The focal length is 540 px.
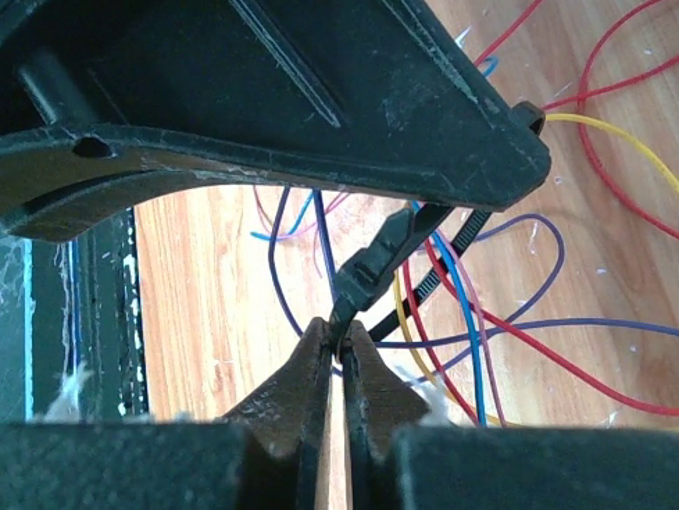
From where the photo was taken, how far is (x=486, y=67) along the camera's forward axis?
9.32 inches

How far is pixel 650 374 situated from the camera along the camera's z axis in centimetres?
18.5

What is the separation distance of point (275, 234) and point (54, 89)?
18.8 cm

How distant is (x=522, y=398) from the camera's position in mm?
206

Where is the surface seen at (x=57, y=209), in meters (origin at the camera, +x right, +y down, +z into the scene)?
(-0.065, -0.010, 0.123)

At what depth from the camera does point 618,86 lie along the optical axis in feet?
0.669

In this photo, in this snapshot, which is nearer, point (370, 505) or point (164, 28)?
point (370, 505)

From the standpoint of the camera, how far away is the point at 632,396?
0.612 feet

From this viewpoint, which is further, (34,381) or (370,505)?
(34,381)

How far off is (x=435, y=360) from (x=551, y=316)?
0.164 ft

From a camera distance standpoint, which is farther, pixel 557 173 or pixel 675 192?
pixel 557 173

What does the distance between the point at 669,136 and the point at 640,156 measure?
11 mm

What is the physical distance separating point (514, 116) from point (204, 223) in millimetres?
249

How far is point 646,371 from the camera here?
18.6 centimetres

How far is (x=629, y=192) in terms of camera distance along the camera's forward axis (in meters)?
0.198

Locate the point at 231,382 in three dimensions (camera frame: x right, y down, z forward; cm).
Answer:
(-5.8, 6.8, 28.7)

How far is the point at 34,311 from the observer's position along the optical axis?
40.5 centimetres
